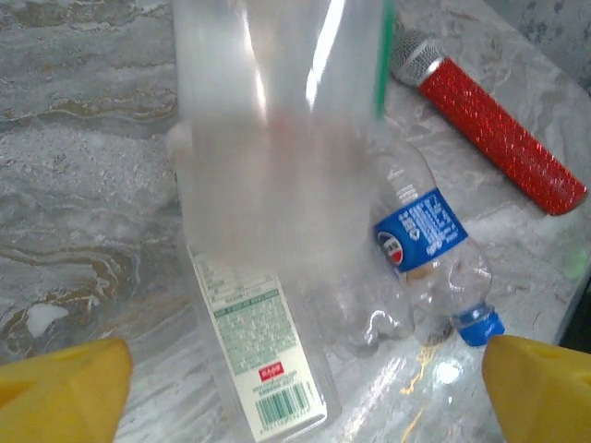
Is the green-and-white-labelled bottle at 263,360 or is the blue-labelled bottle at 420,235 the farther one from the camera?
The blue-labelled bottle
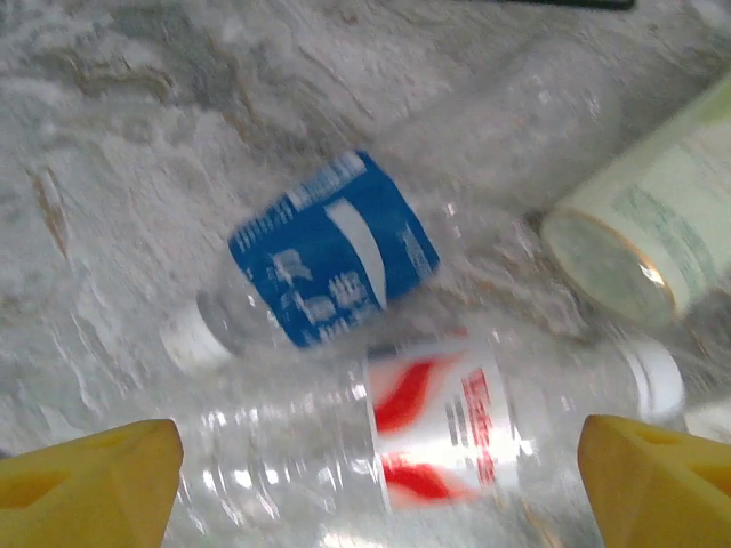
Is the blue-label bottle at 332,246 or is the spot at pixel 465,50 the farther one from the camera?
The spot at pixel 465,50
